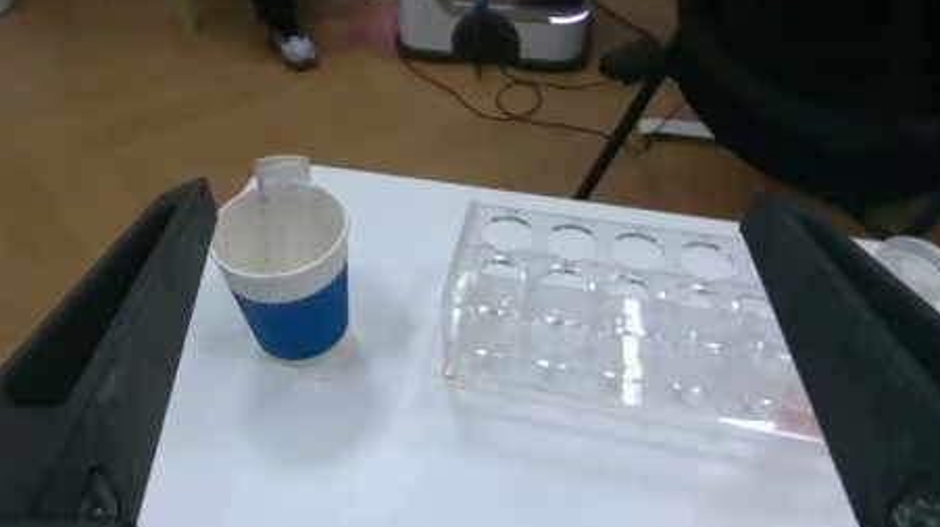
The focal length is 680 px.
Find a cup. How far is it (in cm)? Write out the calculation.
Position in the image: (280, 234)
Edges: (280, 157), (280, 359)
Apparent size = 359 − 157 = 202 px
Actual size ≈ 11.9 cm
Depth = focal length × actual size ÷ apparent size = 680 × 11.9 ÷ 202 = 40.1 cm
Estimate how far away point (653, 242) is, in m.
0.379
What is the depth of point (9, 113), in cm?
198.6
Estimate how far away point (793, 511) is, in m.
0.334
